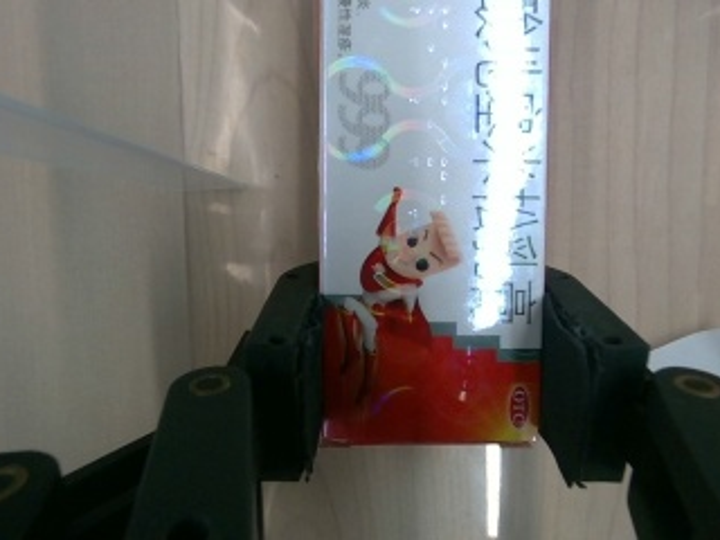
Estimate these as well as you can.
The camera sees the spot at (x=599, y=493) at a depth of 5.1 in.
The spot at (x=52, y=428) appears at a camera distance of 5.3 in.
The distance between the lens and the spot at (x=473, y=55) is 3.4 in.
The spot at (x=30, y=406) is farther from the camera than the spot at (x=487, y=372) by 1.8 in.
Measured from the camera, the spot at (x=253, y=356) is 2.9 in away.
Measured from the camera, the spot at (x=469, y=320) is 3.5 in away.
